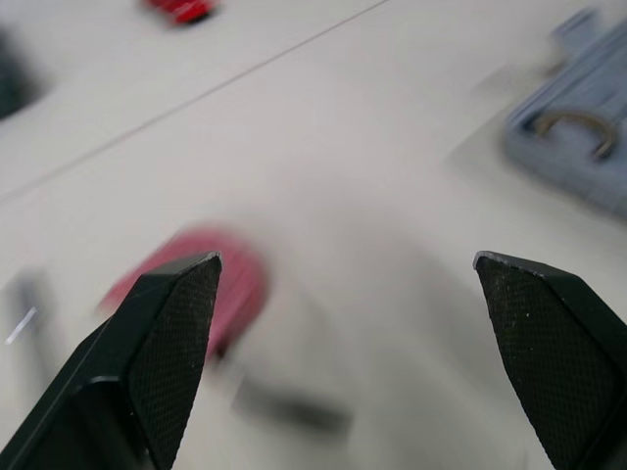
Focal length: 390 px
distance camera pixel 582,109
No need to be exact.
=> 21 centimeters.
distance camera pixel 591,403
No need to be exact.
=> 6 centimeters.
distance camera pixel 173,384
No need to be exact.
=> 7 centimeters.
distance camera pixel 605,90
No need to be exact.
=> 22 centimeters.
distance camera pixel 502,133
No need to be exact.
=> 22 centimeters.
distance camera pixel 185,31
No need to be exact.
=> 37 centimeters.
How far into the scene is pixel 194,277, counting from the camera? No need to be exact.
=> 8 centimeters.
